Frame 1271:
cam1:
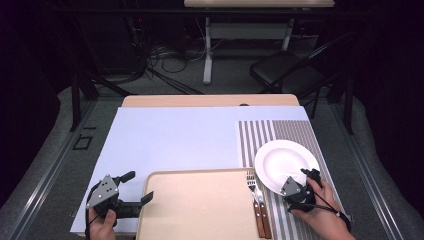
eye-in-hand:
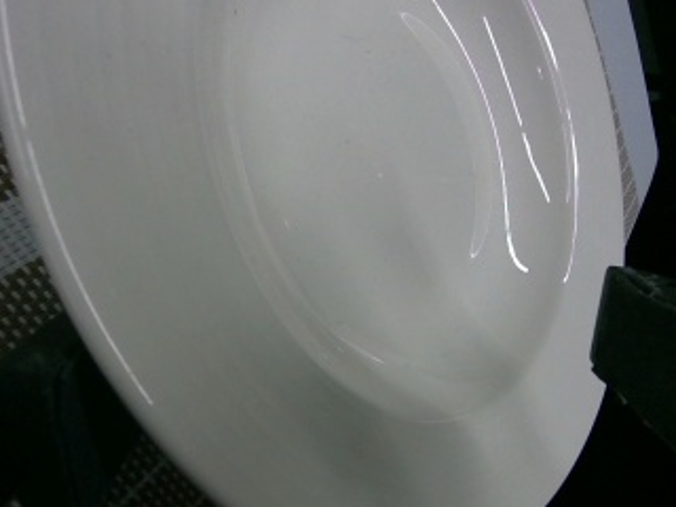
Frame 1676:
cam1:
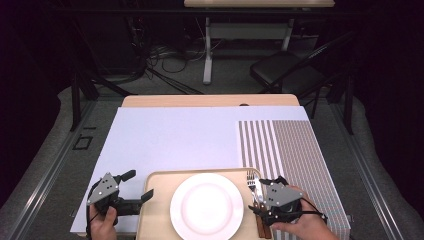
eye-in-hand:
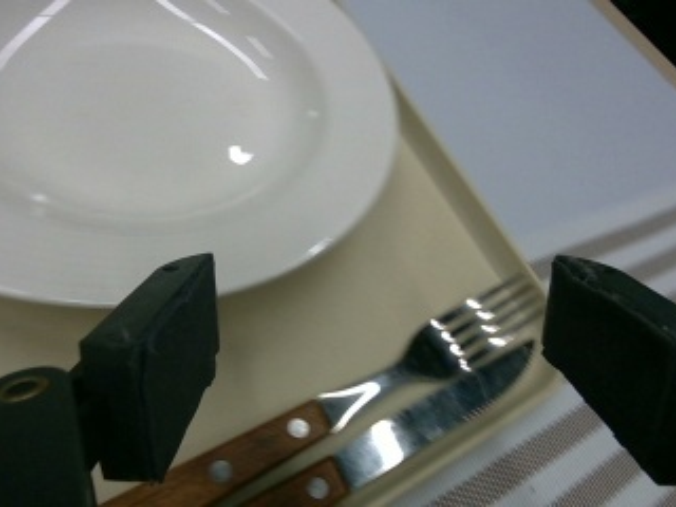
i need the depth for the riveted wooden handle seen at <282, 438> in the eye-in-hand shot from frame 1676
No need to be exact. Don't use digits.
One hundred forty-seven millimetres.
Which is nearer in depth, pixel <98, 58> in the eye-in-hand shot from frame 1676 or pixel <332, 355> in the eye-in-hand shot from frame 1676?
Pixel <332, 355> in the eye-in-hand shot from frame 1676.
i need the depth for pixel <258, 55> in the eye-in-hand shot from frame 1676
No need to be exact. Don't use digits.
Two hundred forty-one millimetres.
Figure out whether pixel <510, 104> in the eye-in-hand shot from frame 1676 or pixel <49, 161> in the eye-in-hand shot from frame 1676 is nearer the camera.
Pixel <49, 161> in the eye-in-hand shot from frame 1676.
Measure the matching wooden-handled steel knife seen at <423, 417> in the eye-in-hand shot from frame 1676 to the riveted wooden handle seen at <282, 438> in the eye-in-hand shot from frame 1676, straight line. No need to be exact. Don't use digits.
Fifty-three millimetres.
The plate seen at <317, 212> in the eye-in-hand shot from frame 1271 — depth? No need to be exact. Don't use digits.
One hundred twenty millimetres.
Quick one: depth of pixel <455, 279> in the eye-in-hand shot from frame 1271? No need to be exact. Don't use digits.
One hundred fifty-two millimetres.
